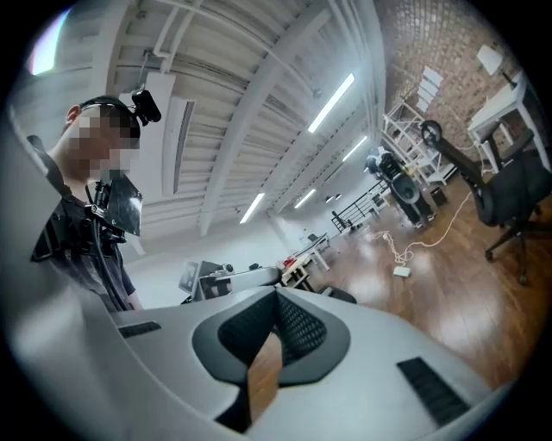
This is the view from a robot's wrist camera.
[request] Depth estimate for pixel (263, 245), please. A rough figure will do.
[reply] 439 cm.
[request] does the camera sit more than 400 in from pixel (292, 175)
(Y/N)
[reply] N.
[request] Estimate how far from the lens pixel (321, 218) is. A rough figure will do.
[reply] 498 cm.
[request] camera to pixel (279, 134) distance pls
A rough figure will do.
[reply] 230 cm.
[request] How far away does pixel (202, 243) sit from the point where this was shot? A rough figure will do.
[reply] 324 cm.
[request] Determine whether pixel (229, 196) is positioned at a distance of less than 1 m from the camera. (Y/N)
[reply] N.
